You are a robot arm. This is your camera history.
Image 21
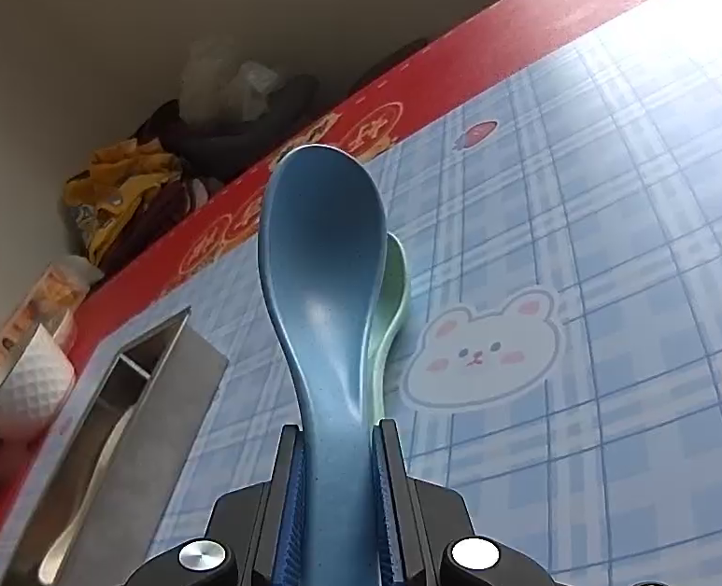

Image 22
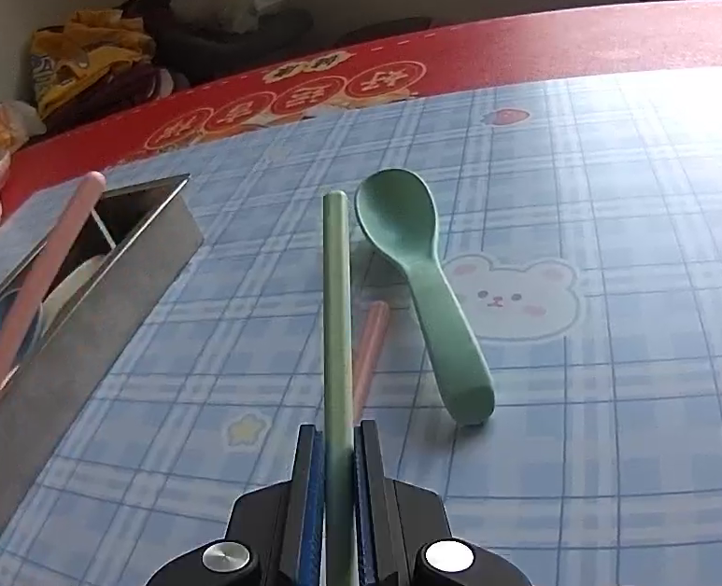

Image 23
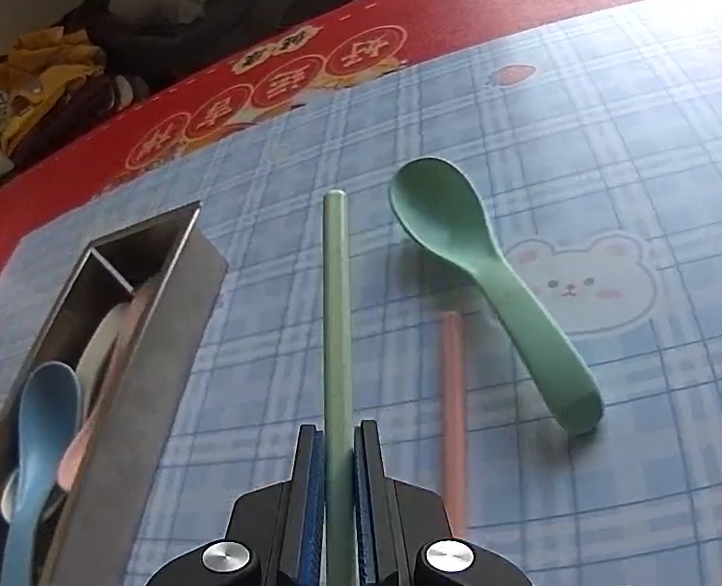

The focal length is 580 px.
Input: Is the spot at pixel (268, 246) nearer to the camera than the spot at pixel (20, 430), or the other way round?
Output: the spot at pixel (20, 430)
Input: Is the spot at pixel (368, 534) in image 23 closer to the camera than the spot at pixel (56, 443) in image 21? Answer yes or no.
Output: yes
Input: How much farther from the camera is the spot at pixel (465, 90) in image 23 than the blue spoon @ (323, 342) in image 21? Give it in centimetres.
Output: 19.8cm
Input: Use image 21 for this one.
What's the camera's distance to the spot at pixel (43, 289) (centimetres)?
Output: 85.9cm
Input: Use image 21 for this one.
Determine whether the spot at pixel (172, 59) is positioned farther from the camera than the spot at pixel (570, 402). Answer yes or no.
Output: yes
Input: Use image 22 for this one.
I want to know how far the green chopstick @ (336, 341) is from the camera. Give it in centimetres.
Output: 14.3cm
